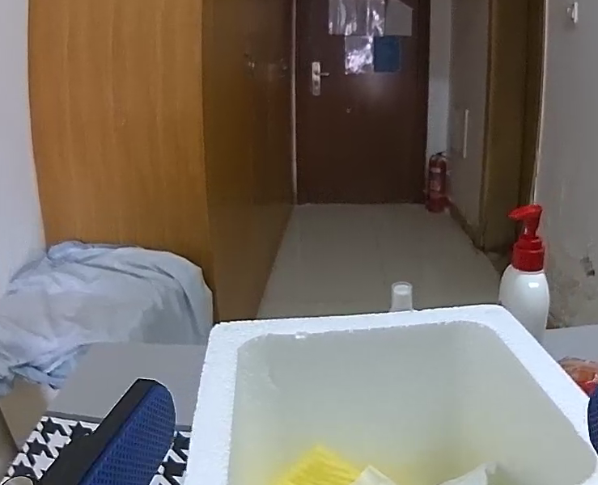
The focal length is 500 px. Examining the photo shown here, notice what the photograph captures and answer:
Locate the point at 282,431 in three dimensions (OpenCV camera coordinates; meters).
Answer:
(-0.013, 0.116, 0.293)

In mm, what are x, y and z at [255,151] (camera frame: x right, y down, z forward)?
(-202, -407, 2225)

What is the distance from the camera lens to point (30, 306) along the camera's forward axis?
118.5 cm

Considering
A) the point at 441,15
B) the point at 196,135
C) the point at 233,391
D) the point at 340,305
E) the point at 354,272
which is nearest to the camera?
the point at 233,391

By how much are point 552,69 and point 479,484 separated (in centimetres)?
200.6

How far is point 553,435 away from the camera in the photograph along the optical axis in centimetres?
19.3

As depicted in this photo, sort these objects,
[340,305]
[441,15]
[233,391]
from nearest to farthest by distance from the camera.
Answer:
1. [233,391]
2. [340,305]
3. [441,15]

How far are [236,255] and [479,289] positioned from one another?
4.187ft

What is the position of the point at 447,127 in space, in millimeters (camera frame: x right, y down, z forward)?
(1139, -904, 3691)

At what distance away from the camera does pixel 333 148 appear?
12.664 ft

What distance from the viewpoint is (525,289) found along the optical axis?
0.37 meters

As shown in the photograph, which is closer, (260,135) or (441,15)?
(260,135)

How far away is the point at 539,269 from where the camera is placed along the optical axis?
0.37 metres

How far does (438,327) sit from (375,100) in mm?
3657

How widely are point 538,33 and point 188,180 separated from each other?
165.2 cm

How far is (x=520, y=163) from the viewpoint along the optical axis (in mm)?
2610

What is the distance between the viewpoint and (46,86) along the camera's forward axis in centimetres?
134.9

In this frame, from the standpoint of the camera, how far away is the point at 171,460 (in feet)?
1.30

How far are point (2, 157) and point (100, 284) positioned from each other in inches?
19.00

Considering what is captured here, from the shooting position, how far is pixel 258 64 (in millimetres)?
2197

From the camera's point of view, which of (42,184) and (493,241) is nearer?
(42,184)

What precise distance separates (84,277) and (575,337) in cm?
124.4

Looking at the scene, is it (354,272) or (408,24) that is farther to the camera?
(408,24)
